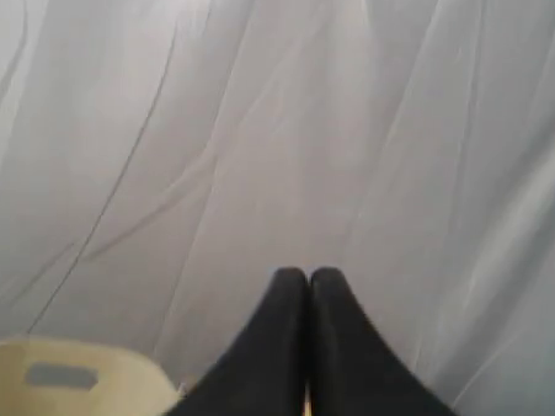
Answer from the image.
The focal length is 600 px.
range to the surface at [554, 156] (cm):
93.9
range the surface at [229, 51] to the surface at [543, 351] (cm):
70.1
distance camera to the surface at [275, 356] (cm):
8.5
depth of the surface at [257, 222] (cm):
91.0
